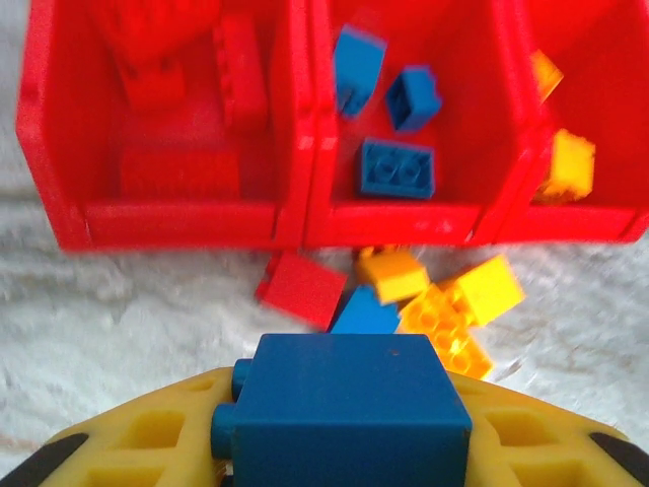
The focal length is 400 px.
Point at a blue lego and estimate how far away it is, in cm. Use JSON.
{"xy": [335, 410], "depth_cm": 6.0}
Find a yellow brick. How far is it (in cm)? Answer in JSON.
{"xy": [398, 276], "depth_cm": 22.9}
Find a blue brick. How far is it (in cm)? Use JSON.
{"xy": [395, 169], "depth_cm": 25.3}
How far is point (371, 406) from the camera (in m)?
0.062
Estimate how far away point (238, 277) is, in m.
0.239
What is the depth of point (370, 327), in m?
0.219
